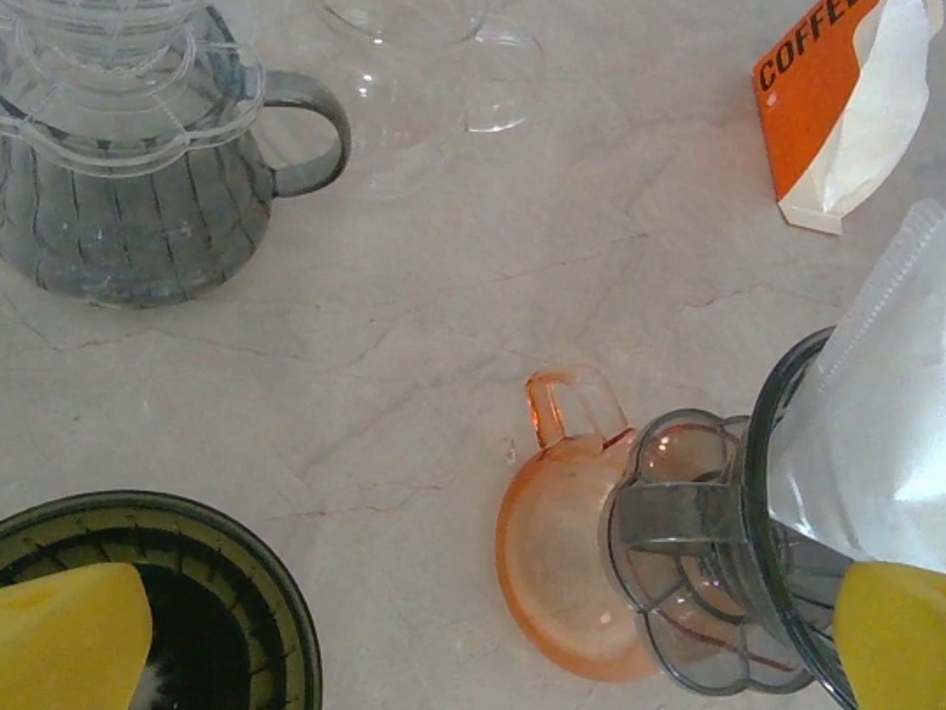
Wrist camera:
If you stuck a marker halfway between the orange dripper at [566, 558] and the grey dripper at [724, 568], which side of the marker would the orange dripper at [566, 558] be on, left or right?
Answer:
left
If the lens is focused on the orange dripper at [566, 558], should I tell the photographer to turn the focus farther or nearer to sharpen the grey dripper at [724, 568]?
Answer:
nearer
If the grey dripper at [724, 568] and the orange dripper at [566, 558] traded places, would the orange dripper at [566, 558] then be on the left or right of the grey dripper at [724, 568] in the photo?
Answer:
right
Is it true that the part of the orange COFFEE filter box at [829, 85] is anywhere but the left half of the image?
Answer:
yes
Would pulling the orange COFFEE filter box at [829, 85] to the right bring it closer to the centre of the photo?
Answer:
no
